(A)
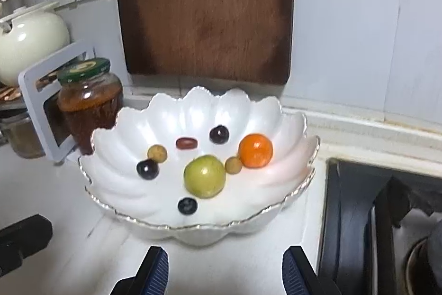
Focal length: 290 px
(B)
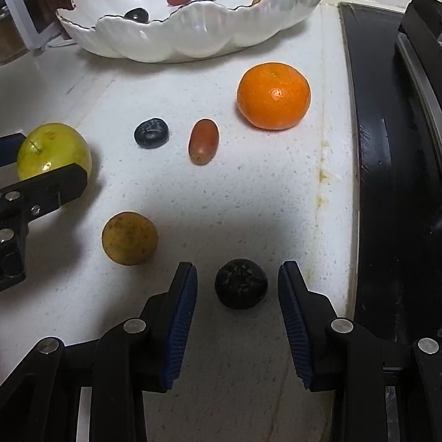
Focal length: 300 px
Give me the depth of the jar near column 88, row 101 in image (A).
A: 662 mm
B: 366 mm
B
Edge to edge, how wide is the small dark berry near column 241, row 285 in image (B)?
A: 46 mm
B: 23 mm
B
